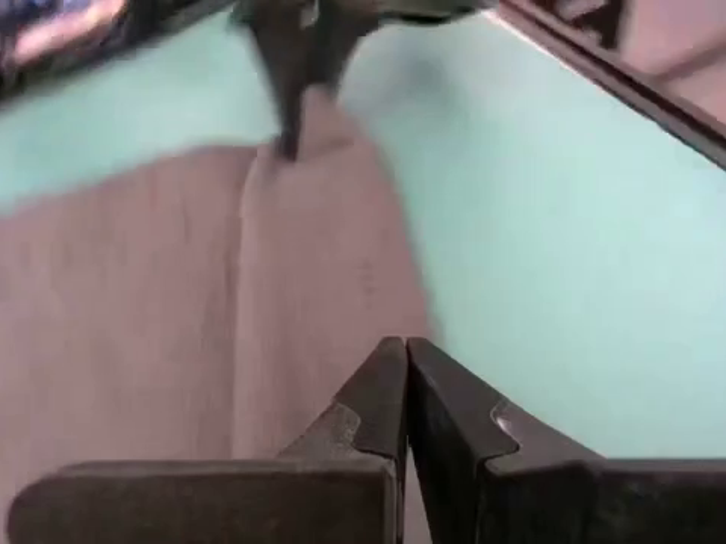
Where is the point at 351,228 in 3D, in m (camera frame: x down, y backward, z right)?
(-0.020, -0.227, -0.005)

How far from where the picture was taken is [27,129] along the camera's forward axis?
14.02 inches

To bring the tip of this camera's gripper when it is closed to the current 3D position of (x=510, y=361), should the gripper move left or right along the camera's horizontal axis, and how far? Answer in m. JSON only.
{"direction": "right", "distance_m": 0.043}

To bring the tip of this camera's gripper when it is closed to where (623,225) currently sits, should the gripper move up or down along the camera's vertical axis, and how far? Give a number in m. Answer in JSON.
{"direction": "up", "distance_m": 0.039}

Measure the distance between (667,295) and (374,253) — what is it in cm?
11.3

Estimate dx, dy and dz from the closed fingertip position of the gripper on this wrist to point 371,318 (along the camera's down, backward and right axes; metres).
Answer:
(-0.002, -0.086, -0.006)

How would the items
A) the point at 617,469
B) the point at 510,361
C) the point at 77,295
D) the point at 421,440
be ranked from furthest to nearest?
the point at 77,295 → the point at 510,361 → the point at 421,440 → the point at 617,469

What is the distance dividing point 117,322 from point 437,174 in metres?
0.166

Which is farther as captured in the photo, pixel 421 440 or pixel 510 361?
pixel 510 361

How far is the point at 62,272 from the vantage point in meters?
0.250

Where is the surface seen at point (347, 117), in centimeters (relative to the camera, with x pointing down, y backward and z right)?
(-8.8, -27.8, -0.9)

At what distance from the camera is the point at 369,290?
8.02 inches

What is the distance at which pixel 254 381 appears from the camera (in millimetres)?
189

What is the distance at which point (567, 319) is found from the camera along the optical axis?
0.178 metres

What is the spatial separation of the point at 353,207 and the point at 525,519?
19.6 cm

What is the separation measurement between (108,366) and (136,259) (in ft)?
0.192

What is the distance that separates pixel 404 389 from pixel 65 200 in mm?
279

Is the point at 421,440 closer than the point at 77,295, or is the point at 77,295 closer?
the point at 421,440

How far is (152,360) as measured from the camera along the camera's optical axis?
8.14 inches

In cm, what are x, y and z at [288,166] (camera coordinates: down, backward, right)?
(-5.6, -25.9, -4.0)

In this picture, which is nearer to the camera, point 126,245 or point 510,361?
point 510,361

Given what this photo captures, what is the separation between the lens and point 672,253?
0.184 metres

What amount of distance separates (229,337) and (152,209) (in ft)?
0.339

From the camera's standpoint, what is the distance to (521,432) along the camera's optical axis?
0.064 metres

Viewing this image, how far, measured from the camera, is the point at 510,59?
28.4 cm

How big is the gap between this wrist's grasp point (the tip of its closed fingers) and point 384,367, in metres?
0.022

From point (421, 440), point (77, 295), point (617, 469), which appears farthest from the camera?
point (77, 295)
